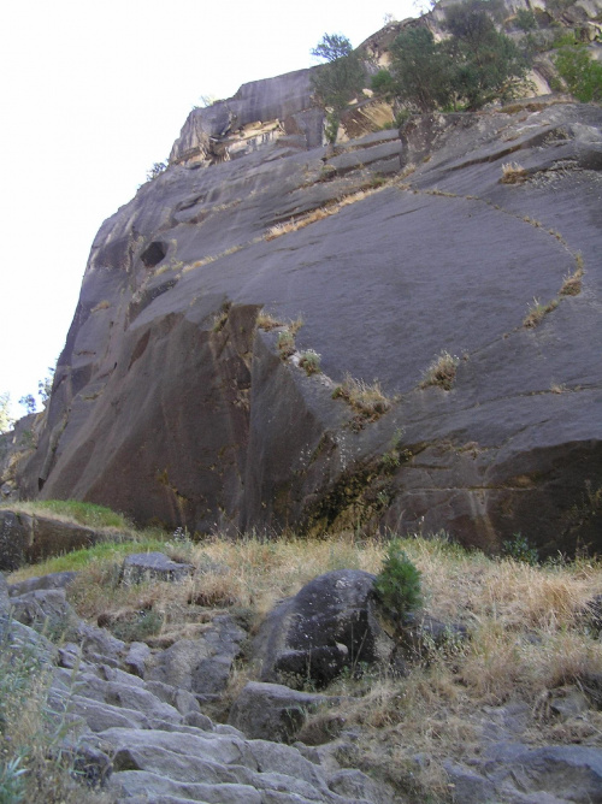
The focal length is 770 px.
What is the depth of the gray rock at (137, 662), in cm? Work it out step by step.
Endpoints: (142, 642), (131, 673)
Physical size ≈ 26.5 cm
Size in the image = √((142 - 131)² + (673 - 642)²) = 33 px
Distance from the camera = focal length · physical size / size in the image = 770 · 26.5 / 33 = 618.3 cm
